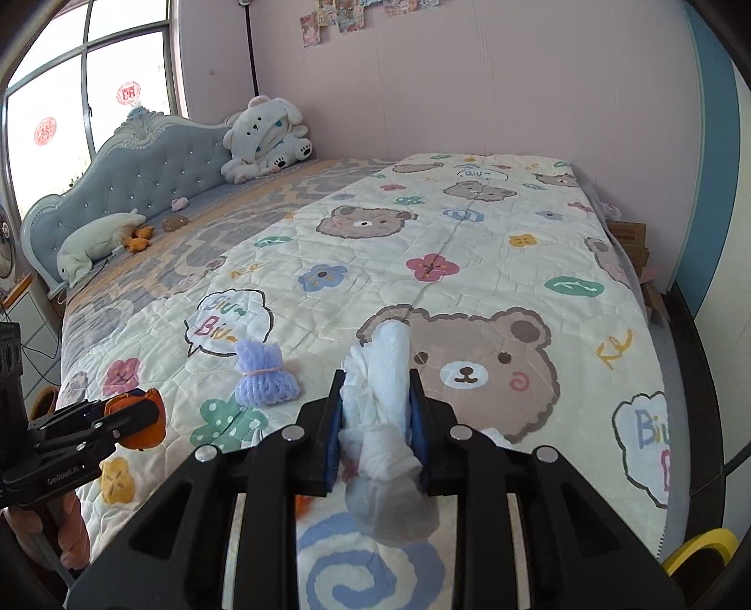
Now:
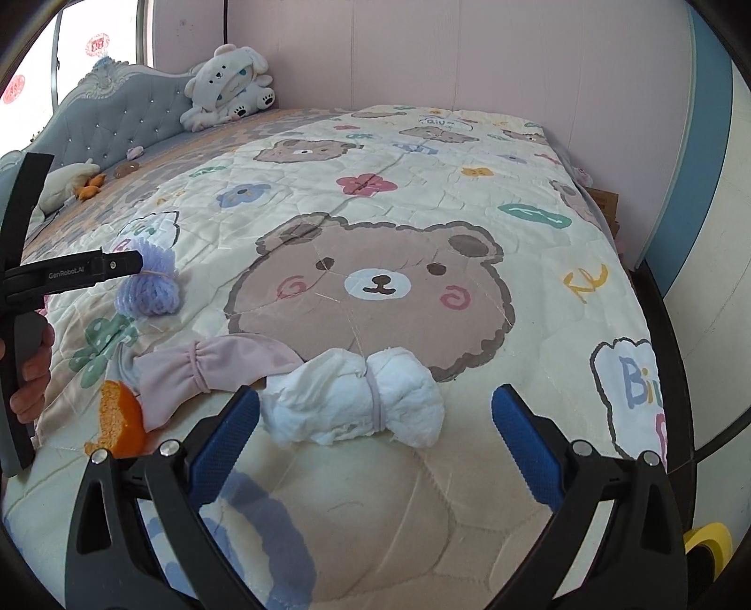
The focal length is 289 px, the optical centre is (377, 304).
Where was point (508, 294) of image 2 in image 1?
[555, 373]
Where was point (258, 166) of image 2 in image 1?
[324, 240]
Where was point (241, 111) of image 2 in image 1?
[280, 163]
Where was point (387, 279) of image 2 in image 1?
[471, 370]
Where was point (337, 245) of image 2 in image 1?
[426, 338]
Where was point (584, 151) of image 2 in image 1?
[611, 183]
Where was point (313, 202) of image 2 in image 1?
[394, 292]
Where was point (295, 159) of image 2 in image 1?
[359, 233]
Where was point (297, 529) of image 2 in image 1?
[432, 546]
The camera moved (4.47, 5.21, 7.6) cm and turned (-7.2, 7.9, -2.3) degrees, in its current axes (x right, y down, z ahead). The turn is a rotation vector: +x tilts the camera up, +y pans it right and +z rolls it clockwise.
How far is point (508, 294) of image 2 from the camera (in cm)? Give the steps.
Same point in image 1: (555, 373)
Lens distortion: too large to triangulate
Estimated depth ≈ 20.6 cm
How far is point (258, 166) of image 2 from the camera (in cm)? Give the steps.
Same point in image 1: (324, 240)
Lens distortion: too large to triangulate
Estimated depth ≈ 46.9 cm
